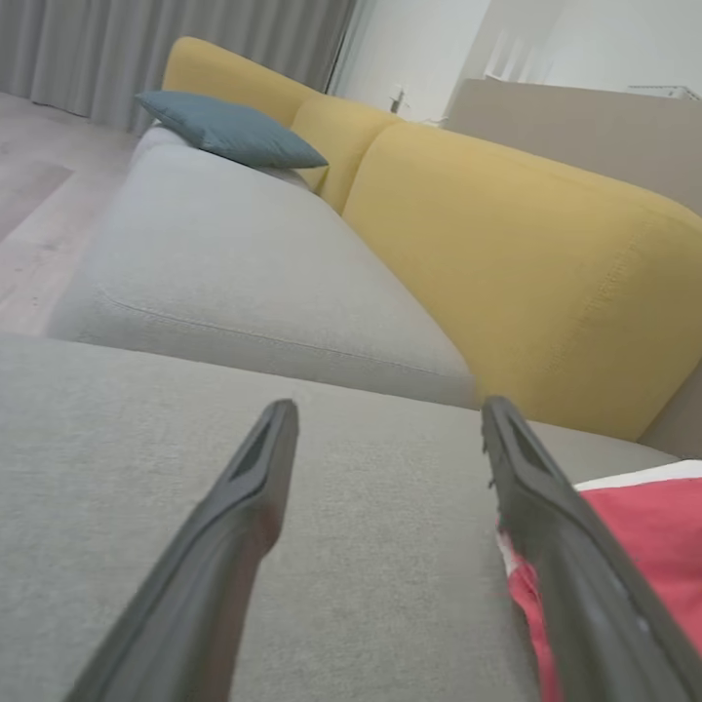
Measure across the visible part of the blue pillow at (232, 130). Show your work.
Actual size: about 65.6 cm
Opposite edges: (136, 97), (327, 163)
Size in the image = sqrt((327 - 136)^2 + (163 - 97)^2) = 202 px
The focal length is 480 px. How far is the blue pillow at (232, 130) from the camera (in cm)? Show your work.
Depth = focal length * actual size / size in the image = 480 * 65.6 / 202 = 155.9 cm
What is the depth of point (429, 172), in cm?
110.6
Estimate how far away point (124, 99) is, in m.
2.989
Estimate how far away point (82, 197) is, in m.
1.683
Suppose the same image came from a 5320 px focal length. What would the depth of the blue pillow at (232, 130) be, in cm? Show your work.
Depth = focal length * actual size / size in the image = 5320 * 65.6 / 202 = 1727.7 cm
